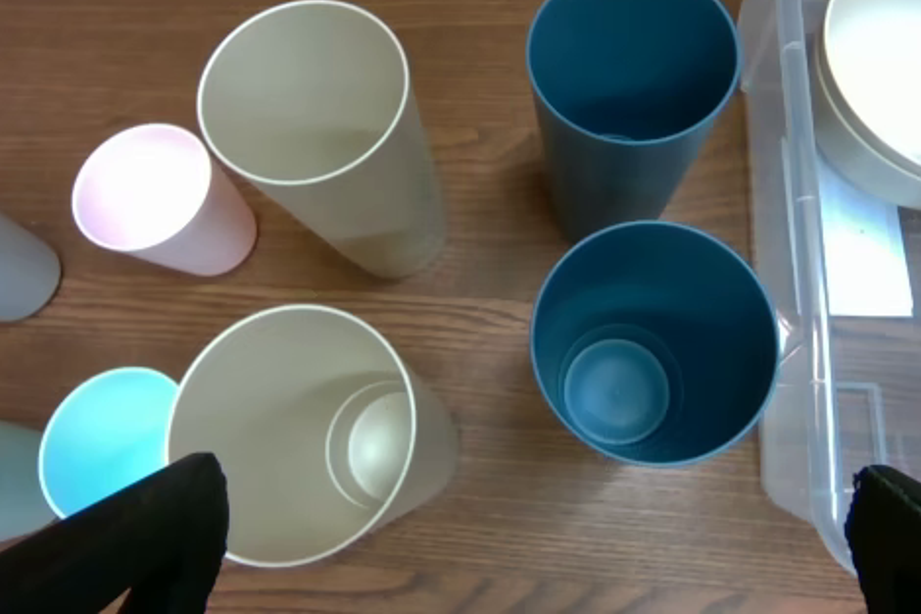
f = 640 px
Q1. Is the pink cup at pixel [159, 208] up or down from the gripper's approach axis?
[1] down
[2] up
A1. 1

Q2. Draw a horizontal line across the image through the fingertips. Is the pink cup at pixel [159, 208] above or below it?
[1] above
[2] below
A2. 1

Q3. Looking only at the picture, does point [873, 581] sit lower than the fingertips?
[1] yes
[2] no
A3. 1

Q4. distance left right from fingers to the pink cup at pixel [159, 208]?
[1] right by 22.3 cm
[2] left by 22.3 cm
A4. 2

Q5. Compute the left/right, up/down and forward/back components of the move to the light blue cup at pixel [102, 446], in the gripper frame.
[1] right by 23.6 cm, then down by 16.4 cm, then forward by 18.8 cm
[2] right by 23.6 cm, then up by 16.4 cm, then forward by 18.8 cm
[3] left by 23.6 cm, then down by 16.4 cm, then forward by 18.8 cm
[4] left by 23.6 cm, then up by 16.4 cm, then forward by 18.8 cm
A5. 3

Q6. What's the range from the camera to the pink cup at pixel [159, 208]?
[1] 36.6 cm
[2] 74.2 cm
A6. 1

